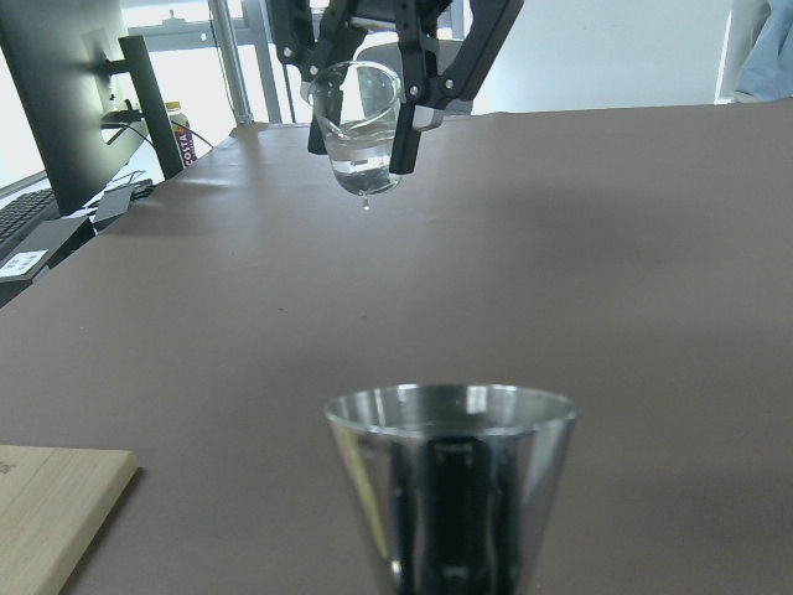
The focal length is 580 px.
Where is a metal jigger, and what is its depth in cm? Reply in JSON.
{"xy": [452, 465], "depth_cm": 8.8}
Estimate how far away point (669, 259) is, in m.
0.641
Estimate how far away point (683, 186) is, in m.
0.814
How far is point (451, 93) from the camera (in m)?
0.332
